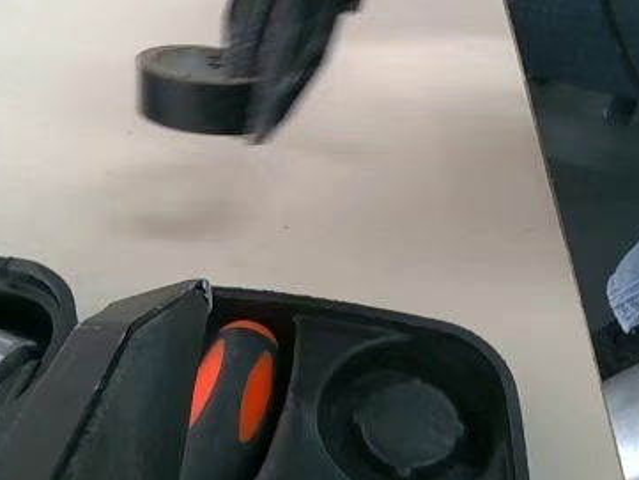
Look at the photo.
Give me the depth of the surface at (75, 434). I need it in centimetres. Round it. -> approx. 6 centimetres
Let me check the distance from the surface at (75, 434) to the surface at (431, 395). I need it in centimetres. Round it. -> approx. 17 centimetres
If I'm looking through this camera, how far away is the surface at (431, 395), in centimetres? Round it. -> approx. 22 centimetres
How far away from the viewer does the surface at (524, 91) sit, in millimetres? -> approx. 380 millimetres
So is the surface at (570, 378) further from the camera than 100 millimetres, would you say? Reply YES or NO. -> YES
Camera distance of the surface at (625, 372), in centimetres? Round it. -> approx. 45 centimetres
